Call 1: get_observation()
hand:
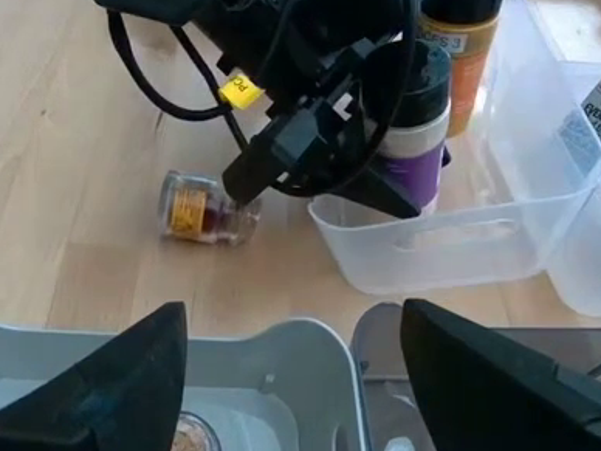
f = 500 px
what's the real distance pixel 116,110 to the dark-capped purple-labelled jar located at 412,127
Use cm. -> 24.4 centimetres
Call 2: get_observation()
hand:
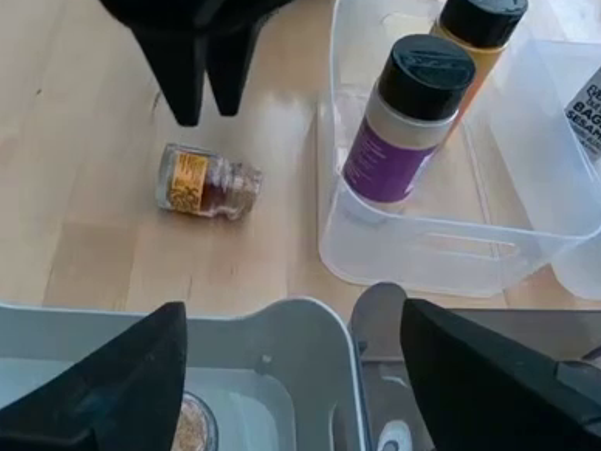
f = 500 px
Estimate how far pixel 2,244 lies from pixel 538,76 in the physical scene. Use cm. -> 38.5 centimetres
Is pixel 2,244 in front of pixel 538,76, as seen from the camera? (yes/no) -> yes
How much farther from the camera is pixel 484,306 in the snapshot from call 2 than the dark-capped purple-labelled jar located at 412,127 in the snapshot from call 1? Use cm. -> 5.0 centimetres
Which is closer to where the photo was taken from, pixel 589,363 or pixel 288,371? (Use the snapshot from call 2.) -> pixel 288,371
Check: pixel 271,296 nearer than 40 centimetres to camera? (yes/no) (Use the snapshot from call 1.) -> yes
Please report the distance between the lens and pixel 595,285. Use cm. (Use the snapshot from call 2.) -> 34.0 centimetres
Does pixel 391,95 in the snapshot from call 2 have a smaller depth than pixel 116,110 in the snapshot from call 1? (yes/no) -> yes
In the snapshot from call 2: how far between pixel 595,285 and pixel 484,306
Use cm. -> 7.0 centimetres
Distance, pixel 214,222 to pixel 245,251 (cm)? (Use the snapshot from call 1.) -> 3.2 centimetres
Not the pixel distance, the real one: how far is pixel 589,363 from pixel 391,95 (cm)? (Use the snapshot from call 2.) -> 20.3 centimetres
